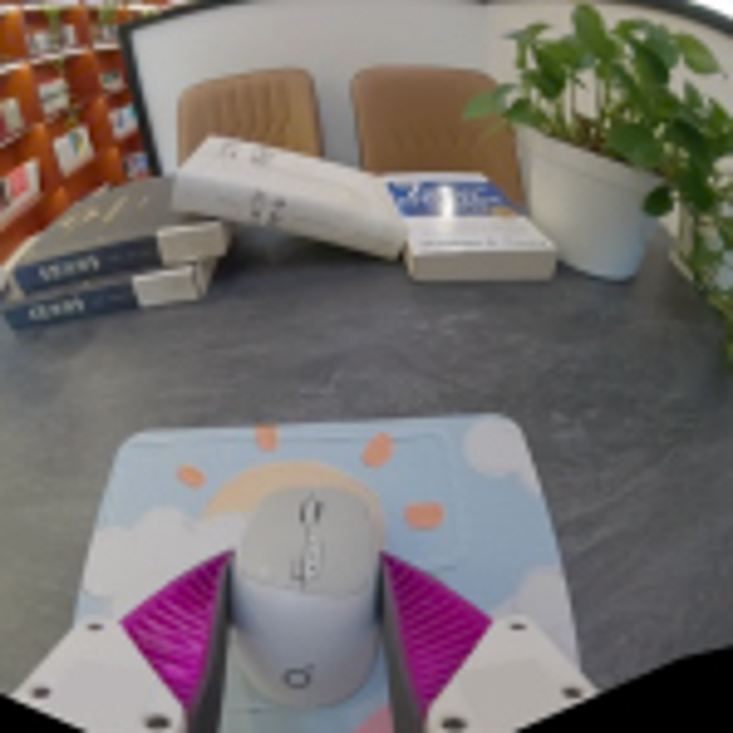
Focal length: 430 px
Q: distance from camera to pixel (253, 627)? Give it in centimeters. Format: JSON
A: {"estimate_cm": 12.4}
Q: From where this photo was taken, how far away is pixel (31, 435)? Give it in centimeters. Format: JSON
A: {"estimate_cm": 24.9}
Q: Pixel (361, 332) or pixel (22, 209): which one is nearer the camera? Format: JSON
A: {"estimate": "pixel (361, 332)"}
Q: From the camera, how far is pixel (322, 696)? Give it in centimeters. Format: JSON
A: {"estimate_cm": 12.8}
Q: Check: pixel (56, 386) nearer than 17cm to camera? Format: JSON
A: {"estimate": false}
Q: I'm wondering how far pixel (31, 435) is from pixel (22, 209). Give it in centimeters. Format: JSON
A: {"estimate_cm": 214.9}
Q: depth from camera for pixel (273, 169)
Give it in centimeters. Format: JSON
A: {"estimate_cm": 38.0}
